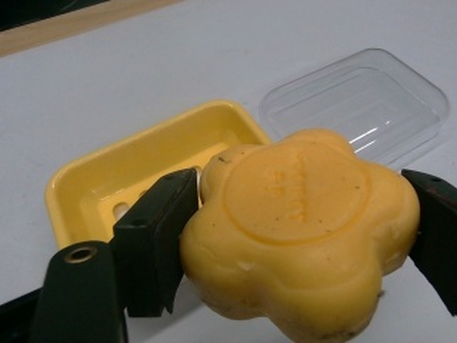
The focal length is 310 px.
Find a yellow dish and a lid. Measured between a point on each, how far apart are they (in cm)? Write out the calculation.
Yellow dish: at (96, 187), depth ≈ 19.6 cm
Lid: at (364, 97), depth ≈ 26.3 cm
Offset in the image plane ≈ 20.5 cm
Depth offset = 26.3 - 19.6 = 6.7 cm
Straight-line distance = √(offset in the image plane² + depth offset²) = √(20.5² + 6.7²) = 21.6 cm
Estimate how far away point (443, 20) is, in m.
0.327
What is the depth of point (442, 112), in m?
0.254
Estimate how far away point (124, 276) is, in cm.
6.7
